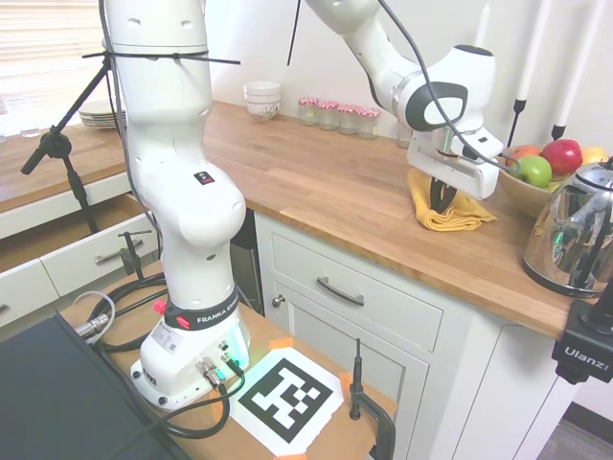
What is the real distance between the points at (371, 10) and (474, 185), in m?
0.37
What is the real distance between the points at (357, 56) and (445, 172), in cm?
28.6
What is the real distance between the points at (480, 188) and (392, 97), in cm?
23.6
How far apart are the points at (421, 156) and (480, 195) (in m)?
0.15
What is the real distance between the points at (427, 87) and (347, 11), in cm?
18.6
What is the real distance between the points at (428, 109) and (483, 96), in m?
0.11
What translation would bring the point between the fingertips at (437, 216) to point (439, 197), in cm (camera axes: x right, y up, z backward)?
-0.7, 3.8, 3.3
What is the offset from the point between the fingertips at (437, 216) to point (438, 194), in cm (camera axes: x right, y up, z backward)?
-1.2, 4.6, 4.1
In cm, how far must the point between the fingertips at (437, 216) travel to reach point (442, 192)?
7.3
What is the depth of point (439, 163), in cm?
75.9
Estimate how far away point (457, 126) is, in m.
0.67
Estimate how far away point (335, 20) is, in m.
0.51
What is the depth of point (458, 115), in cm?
63.1
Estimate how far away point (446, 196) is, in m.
0.78
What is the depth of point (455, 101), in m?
0.61
